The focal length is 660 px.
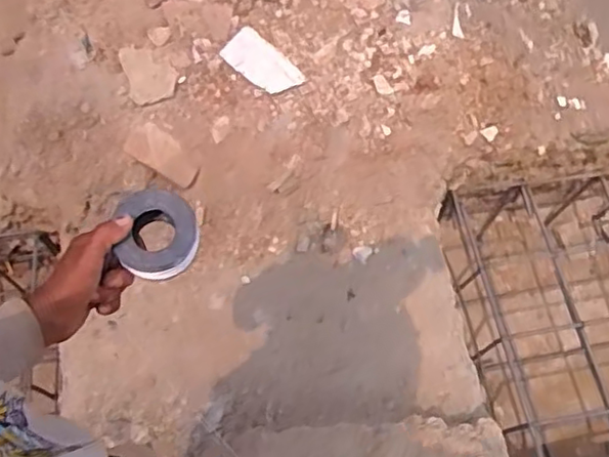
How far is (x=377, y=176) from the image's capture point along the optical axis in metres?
1.85

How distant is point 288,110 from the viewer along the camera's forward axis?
178.6 cm

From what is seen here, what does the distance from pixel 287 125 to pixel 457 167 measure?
59.7cm

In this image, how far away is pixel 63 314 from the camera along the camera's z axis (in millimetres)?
610

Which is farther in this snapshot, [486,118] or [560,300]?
[560,300]

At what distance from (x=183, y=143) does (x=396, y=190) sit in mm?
606

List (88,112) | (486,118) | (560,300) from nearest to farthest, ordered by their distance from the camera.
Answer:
(88,112), (486,118), (560,300)

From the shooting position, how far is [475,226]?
99.83 inches

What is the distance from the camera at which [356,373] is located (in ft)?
5.80

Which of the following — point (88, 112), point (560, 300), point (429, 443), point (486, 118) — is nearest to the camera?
point (429, 443)

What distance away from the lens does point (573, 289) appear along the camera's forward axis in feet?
8.18

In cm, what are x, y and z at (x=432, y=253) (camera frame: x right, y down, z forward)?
(35.5, 7.0, 186.4)

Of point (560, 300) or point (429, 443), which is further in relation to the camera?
point (560, 300)

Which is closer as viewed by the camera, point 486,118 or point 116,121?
point 116,121

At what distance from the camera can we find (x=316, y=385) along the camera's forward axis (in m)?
1.75

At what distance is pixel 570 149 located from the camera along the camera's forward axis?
2.15 m

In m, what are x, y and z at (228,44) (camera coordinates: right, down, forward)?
(-0.207, -0.501, 1.800)

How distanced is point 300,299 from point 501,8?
3.552ft

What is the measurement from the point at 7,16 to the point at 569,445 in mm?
2359

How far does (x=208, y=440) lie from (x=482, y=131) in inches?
45.22

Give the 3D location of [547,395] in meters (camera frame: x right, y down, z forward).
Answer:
(0.853, 0.586, 2.386)

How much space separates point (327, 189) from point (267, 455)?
724 millimetres

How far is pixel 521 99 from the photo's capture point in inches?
78.56
